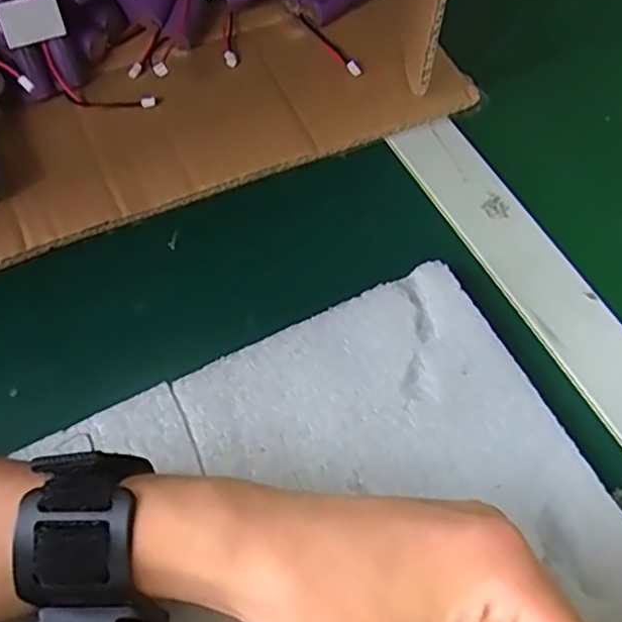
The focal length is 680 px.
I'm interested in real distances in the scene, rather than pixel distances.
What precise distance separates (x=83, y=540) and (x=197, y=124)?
9.69 inches

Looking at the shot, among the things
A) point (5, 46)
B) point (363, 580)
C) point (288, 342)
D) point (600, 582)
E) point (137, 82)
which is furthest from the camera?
point (137, 82)

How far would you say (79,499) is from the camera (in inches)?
8.23

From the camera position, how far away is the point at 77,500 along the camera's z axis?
20.9 centimetres

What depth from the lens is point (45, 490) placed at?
0.210 metres

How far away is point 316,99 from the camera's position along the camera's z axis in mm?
385

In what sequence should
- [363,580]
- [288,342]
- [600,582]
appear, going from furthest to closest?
[288,342] → [600,582] → [363,580]

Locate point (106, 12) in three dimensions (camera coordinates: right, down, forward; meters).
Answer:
(-0.114, -0.167, 0.389)

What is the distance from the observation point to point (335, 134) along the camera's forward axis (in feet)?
1.225

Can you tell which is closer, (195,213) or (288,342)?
(288,342)

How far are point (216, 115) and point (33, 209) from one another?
11.1 centimetres

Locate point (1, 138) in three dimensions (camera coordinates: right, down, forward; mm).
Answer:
(-159, -89, 360)

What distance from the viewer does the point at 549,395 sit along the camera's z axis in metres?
0.298

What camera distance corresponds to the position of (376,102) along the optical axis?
1.261 feet

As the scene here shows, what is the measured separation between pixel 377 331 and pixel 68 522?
156 millimetres

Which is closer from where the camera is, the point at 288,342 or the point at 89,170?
the point at 288,342

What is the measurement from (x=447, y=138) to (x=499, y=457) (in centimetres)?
18.6

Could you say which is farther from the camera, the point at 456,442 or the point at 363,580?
the point at 456,442

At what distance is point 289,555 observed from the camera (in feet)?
0.644

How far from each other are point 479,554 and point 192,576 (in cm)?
8.4

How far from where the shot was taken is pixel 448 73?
39.8 cm

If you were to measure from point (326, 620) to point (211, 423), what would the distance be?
116 mm

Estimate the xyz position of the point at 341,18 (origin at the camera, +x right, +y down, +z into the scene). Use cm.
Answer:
(1.9, -17.6, 41.3)
